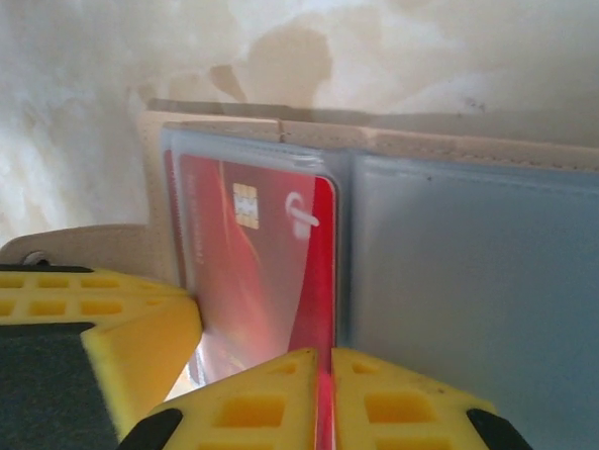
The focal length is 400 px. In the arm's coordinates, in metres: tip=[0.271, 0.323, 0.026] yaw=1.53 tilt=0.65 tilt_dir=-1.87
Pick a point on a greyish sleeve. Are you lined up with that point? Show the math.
Greyish sleeve: pixel (485, 293)
Where the gripper would land, going straight down: (344, 350)
Gap right in the picture: about 0.031 m
Gap up in the picture: about 0.025 m
Picture right, in the arm's axes = (cos(yaw), sin(yaw)) = (cos(1.53), sin(1.53)) = (0.041, 0.999)
Picture up, in the arm's axes = (-sin(yaw), cos(yaw)) = (-0.999, 0.041)
Move = gap right * picture right + gap up * picture up = 0.031 * (0.041, 0.999) + 0.025 * (-0.999, 0.041) = (-0.024, 0.032) m
Target = tip + move = (0.271, 0.323) + (-0.024, 0.032) = (0.247, 0.355) m
Length of the move = sqrt((-0.024)^2 + 0.032^2) = 0.040 m
Lined up (within 0.02 m)? 0.040 >= 0.02, so no
